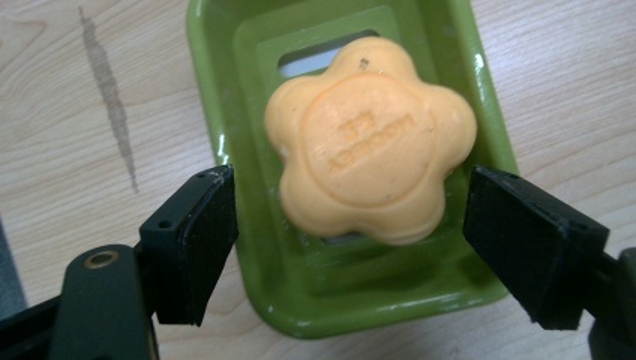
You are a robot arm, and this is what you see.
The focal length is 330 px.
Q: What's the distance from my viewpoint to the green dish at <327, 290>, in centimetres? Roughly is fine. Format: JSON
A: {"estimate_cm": 12}
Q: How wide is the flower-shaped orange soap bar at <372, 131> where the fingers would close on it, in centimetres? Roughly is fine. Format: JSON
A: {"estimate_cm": 5}
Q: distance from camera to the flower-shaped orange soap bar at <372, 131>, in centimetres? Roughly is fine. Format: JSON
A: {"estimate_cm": 9}
